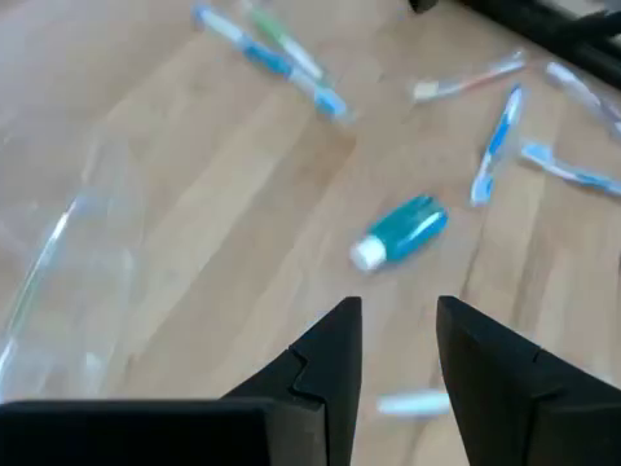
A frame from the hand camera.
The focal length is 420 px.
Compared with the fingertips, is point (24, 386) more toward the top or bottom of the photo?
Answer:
bottom
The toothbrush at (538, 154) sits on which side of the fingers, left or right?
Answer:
right
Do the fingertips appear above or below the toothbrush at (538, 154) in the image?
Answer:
below
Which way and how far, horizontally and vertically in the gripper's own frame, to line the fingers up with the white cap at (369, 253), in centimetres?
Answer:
0.3 cm left; 6.7 cm down
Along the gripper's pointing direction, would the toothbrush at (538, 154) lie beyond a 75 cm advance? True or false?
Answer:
false
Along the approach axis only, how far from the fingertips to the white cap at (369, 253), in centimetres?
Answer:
20.4 cm
